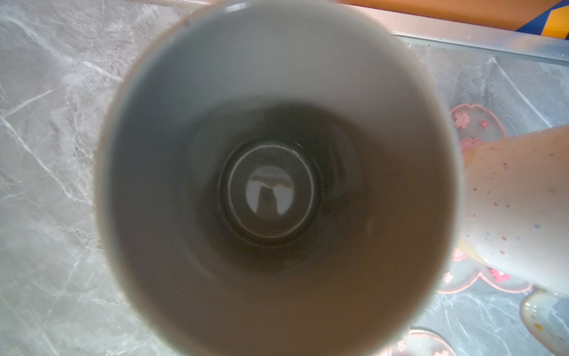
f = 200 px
Input: I want to know how far the surface at (x=76, y=290) is from the surface at (x=487, y=226). Answer in cm.
Output: 28.8 centimeters.
Input: Report the depth value at the surface at (x=100, y=312). Answer in cm.
Output: 15.4 centimeters.
Input: please estimate depth for the surface at (x=487, y=226)
Answer in cm.
Output: 11.9 centimeters.
Input: Figure out whether the surface at (x=467, y=196) or the surface at (x=94, y=284) is nearer the camera.
Output: The surface at (x=467, y=196).
Input: How far does the surface at (x=447, y=33) lie from the point of view of this shot? Answer in cm.
Output: 19.0 centimeters.
Input: Is the surface at (x=50, y=85) more distant from the camera than 6.8 centimeters?
Output: Yes.
Input: So how far away from us is the surface at (x=76, y=290) in this picture? Answer in cm.
Output: 15.5 centimeters.
Input: Can you measure the surface at (x=94, y=284) to the surface at (x=50, y=85)? Answer in cm.
Output: 15.6 centimeters.
